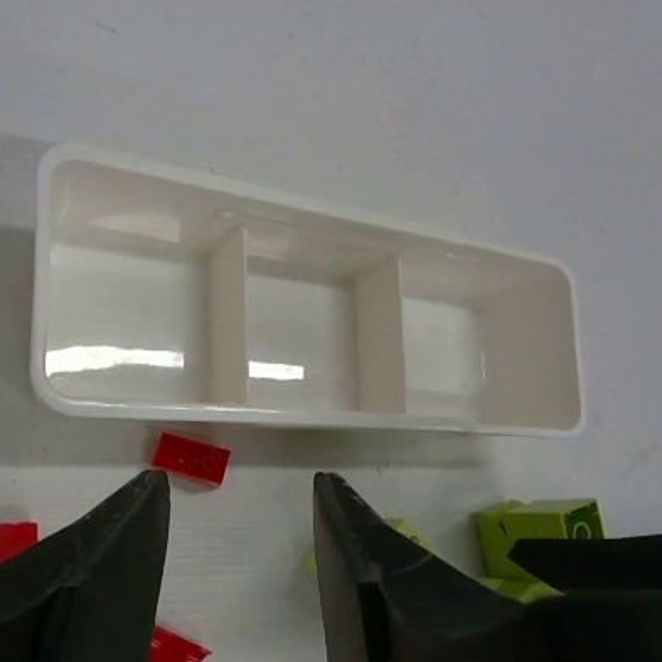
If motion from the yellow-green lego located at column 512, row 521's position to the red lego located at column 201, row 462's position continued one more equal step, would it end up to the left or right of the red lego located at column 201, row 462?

left

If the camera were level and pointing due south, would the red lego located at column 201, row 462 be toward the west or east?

east

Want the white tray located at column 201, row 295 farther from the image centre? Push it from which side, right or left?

right

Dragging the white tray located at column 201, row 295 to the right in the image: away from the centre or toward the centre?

toward the centre

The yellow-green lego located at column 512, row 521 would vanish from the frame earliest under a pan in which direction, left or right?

left

